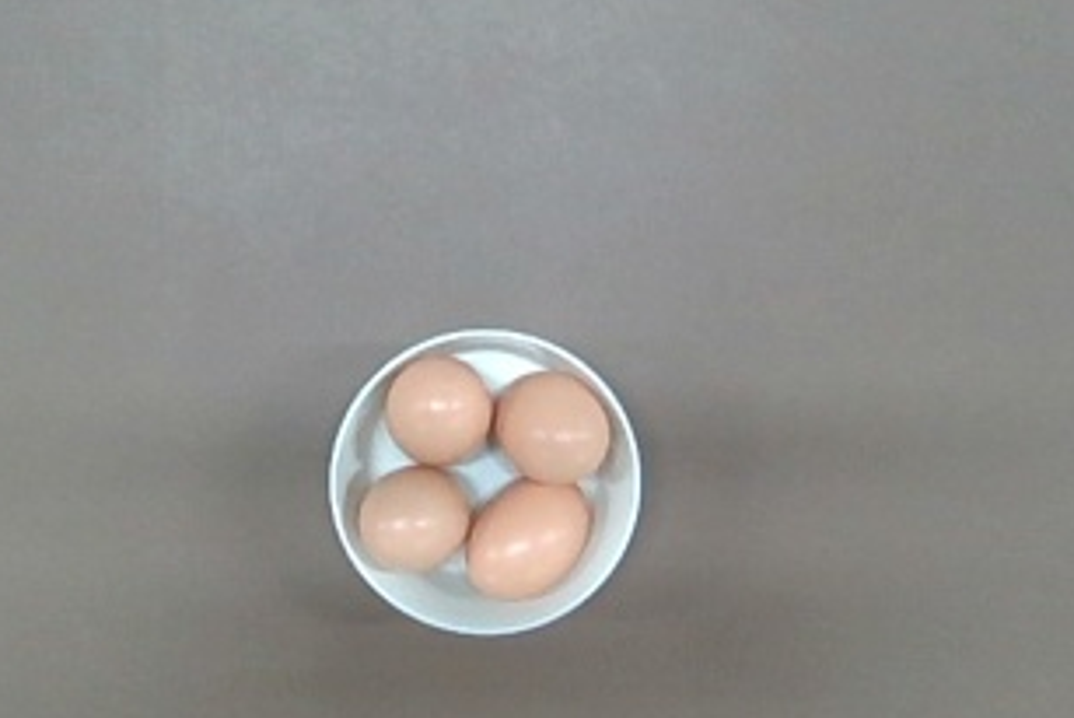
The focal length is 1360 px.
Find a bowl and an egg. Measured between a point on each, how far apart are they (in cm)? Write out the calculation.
Bowl: at (439, 597), depth: about 53.4 cm
Egg: at (533, 534), depth: about 52.0 cm
Gap in the image plane: about 4.5 cm
Depth gap = 53.4 - 52.0 = 1.4 cm
Straight-line distance = sqrt(gap in the image plane^2 + depth gap^2) = sqrt(4.5^2 + 1.4^2) = 4.7 cm
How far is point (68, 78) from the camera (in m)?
0.549
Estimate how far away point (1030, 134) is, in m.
0.554
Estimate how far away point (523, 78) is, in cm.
55.0
